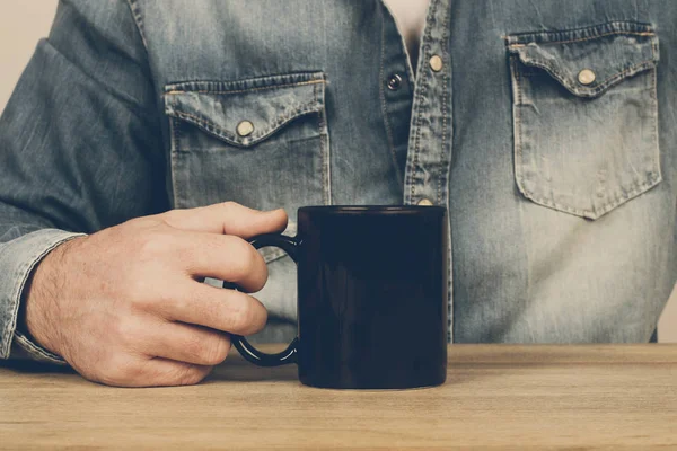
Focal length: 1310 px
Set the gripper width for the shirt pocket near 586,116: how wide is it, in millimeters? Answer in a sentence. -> Width-wise, the shirt pocket near 586,116 comes in at 110 mm.
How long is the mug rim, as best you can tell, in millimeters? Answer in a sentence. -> Taking its longest dimension, the mug rim measures about 78 mm.
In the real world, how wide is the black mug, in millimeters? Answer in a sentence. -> Measured across, the black mug comes to 98 mm.
